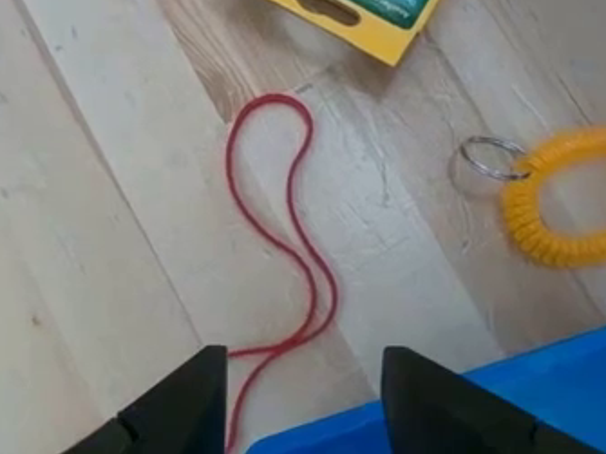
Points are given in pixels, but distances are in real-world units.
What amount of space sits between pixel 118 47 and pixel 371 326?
0.136 metres

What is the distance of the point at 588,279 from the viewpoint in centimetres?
20.6

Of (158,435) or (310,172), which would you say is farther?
(310,172)

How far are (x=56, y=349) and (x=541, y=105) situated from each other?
0.624 feet

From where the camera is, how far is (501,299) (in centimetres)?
20.4

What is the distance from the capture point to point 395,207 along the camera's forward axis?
209 millimetres

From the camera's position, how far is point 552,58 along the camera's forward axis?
0.713 ft

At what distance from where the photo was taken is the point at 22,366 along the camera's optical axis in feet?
0.652

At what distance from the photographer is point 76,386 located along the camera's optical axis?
0.198 metres

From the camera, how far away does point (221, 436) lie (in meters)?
0.091

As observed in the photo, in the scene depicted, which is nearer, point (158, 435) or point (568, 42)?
point (158, 435)

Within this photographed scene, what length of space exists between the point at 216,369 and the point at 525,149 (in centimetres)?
15.9

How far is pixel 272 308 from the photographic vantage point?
0.666 ft

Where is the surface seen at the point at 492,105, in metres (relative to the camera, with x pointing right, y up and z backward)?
(0.065, 0.042, -0.215)

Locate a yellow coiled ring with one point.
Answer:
(585,194)

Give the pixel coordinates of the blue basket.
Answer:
(576, 429)

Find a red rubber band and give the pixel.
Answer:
(277,228)

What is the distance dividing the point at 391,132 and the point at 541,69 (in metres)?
0.057

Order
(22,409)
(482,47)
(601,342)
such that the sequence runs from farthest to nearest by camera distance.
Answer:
(482,47) > (22,409) > (601,342)

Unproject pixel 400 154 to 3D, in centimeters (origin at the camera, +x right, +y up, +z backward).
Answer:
(3.3, 2.5, -21.2)
